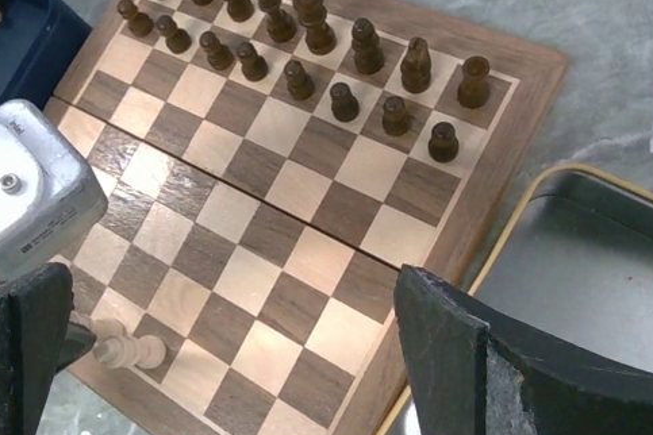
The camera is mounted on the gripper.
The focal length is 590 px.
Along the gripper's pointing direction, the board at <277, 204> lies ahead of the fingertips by 0.135 m.
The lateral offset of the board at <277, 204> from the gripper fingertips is 0.019 m to the right.
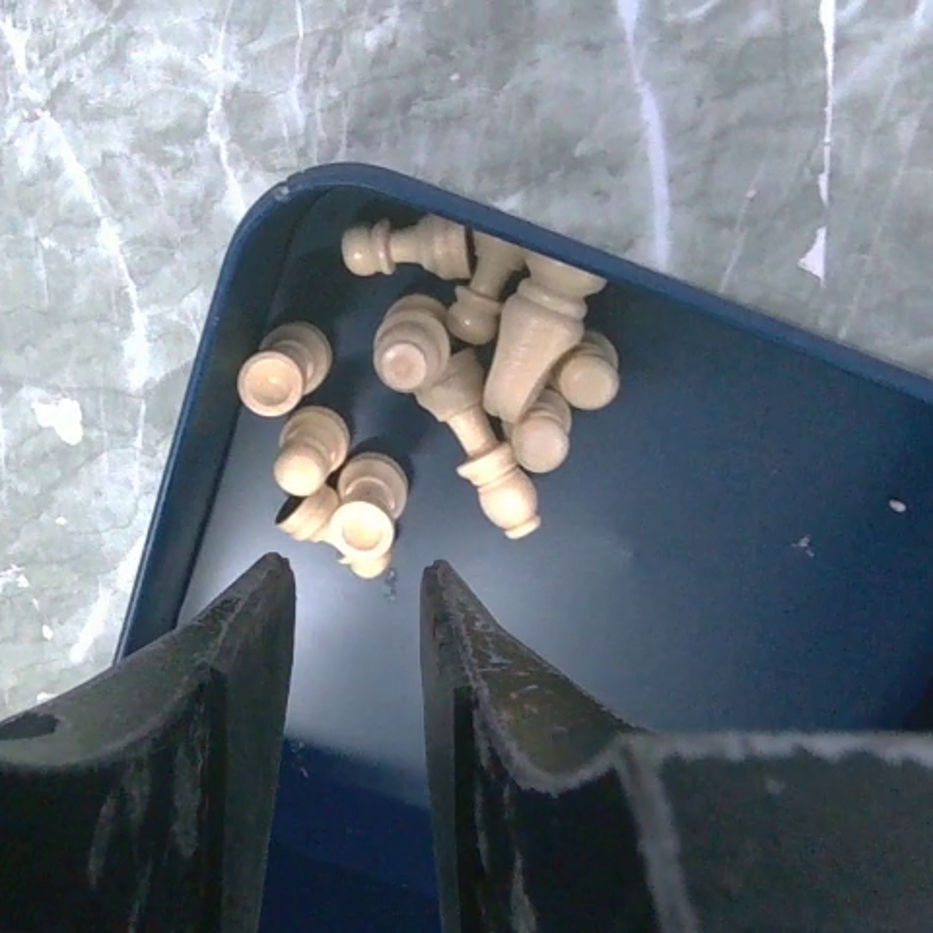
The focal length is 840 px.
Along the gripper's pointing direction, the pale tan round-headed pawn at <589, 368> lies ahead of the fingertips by 0.039 m.
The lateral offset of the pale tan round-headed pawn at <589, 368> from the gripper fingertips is 0.045 m to the right.
